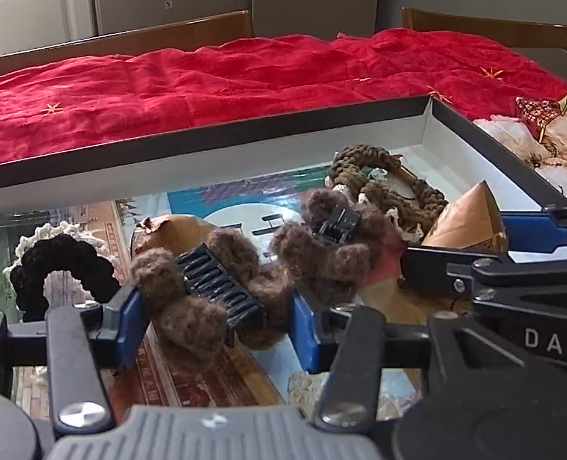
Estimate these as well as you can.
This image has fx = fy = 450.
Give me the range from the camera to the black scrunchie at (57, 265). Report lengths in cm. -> Its depth is about 16.4 cm.
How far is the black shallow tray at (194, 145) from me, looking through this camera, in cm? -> Somewhere near 24.6 cm.
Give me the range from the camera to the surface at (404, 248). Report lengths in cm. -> Close to 21.3 cm.
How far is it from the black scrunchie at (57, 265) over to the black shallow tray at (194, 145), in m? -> Best guess: 0.112 m.
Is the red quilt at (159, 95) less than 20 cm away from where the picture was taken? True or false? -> false
